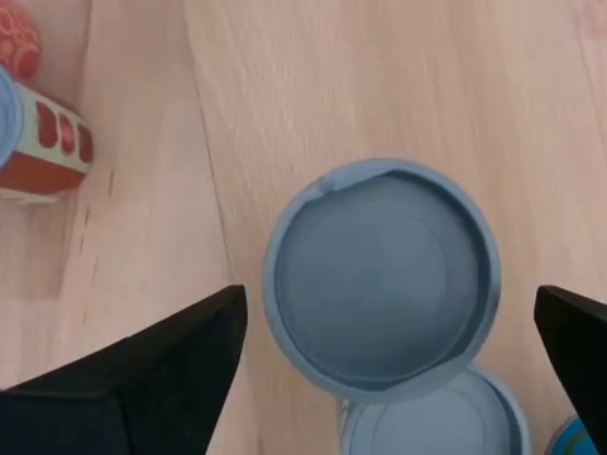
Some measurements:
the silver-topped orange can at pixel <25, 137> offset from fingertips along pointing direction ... 7.9 centimeters
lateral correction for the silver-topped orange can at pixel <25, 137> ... left
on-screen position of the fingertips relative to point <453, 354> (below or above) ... above
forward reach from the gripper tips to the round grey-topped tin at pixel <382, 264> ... 1.2 centimeters
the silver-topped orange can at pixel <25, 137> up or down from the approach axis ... up
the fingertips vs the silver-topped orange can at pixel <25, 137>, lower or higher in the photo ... lower
